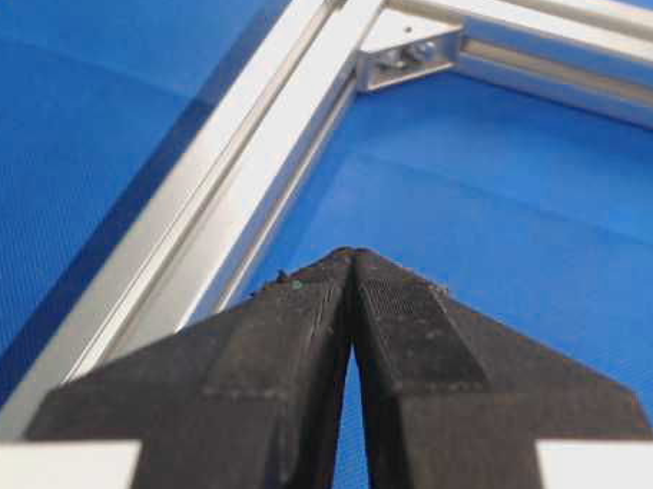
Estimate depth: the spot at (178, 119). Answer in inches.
12.3 in from the camera.

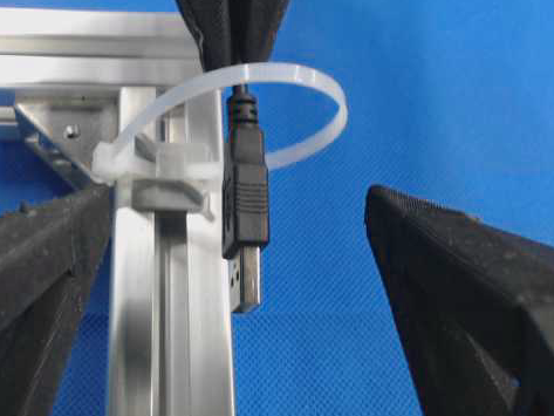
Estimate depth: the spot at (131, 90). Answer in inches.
8.1 in from the camera.

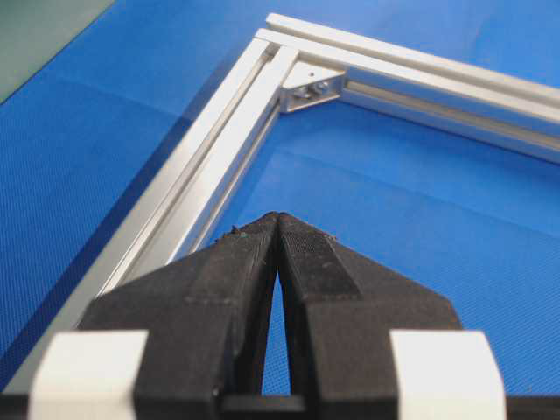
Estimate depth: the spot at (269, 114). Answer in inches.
12.2 in from the camera.

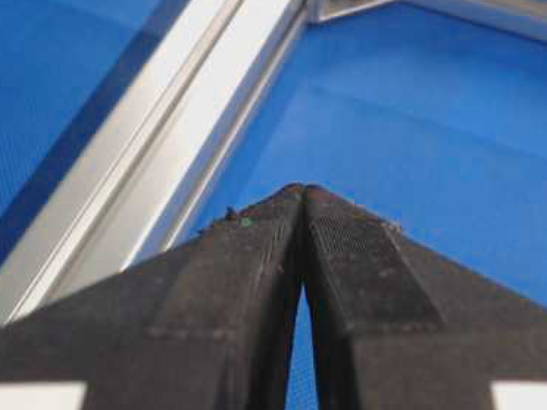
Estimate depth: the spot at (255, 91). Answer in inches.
11.5 in from the camera.

